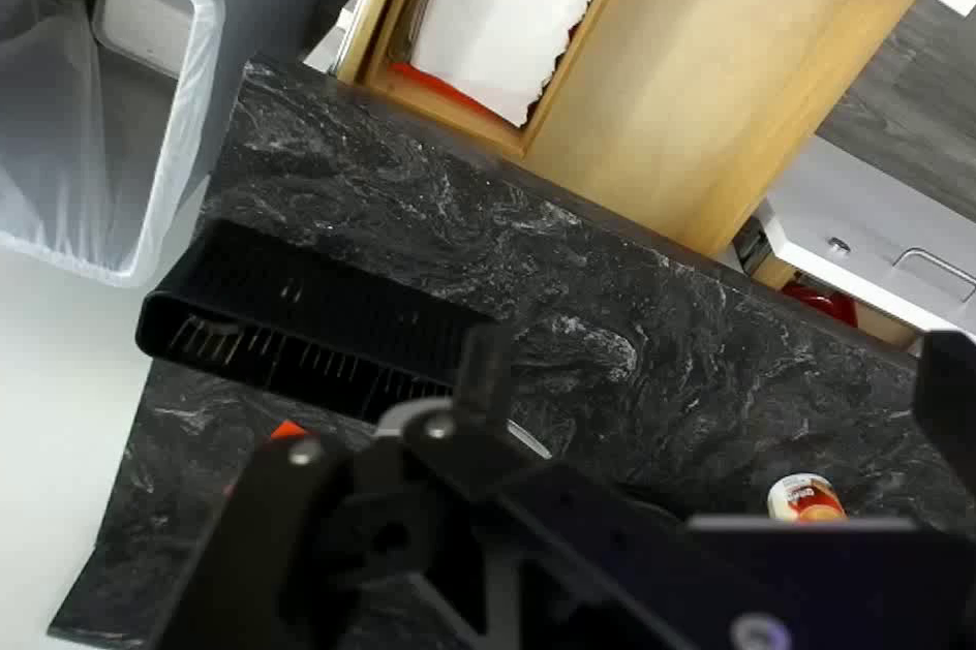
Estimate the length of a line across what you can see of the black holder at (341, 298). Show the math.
Physical size: about 11.6 cm
Edge pixels: (288, 396), (334, 262)
Size in the image = sqrt((334 - 288)^2 + (396 - 262)^2) = 142 px
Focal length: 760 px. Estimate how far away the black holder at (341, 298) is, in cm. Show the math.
Depth = focal length * physical size / size in the image = 760 * 11.6 / 142 = 62.1 cm
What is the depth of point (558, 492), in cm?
9.3
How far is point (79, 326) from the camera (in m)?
1.03
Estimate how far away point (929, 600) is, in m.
0.09
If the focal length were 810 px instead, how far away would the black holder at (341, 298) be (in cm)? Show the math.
Depth = focal length * physical size / size in the image = 810 * 11.6 / 142 = 66.2 cm
